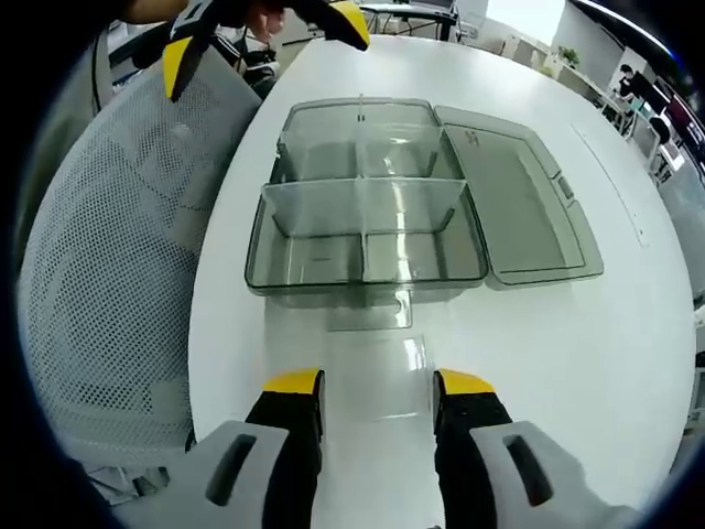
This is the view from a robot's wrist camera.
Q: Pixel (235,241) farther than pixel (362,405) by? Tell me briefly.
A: 40 mm, approximately.
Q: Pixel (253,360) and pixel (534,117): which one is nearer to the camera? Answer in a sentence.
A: I'd say pixel (253,360).
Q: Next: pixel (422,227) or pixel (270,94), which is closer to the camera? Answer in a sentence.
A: That would be pixel (422,227).
